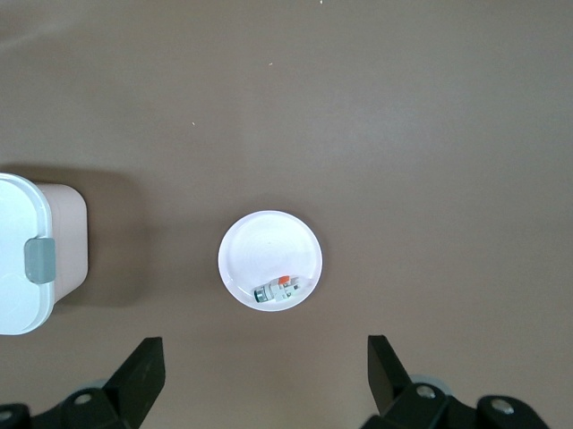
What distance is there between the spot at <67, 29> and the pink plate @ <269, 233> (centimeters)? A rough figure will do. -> 49cm
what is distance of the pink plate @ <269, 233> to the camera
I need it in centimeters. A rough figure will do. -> 61cm
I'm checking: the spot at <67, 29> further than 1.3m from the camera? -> No
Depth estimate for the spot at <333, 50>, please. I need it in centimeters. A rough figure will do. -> 58cm
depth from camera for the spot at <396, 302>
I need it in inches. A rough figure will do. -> 25in
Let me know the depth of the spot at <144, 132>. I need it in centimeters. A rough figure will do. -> 60cm
